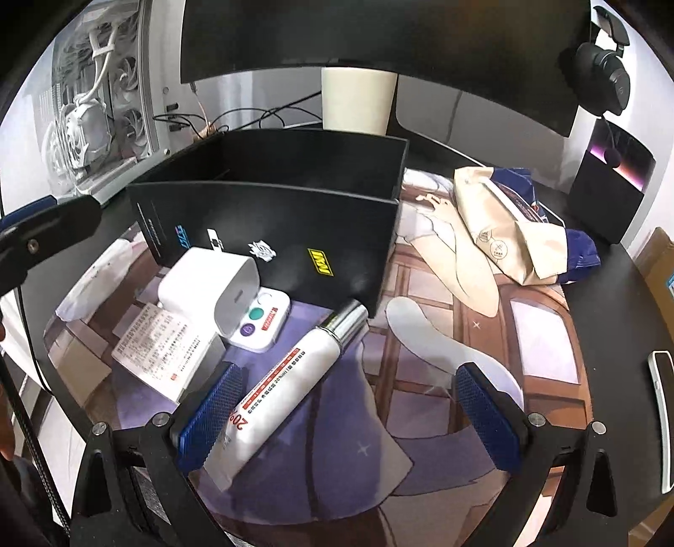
How far is the point at x=492, y=333 from where the picture was taken?
A. 10.8 inches B. 5.7 inches C. 20.6 inches D. 39.2 inches
Answer: B
How far is the point at x=335, y=467 from where the picture was taken?
A. 1.3 inches B. 3.6 inches C. 0.8 inches D. 2.2 inches
Answer: B
How far is the point at x=553, y=378 from where the picture was taken?
A. 4.7 inches B. 1.6 inches C. 0.9 inches D. 2.7 inches
Answer: A
How far is the point at x=359, y=134 from where the picture was taken?
A. 17.5 inches B. 4.3 inches C. 6.8 inches D. 10.9 inches
Answer: C
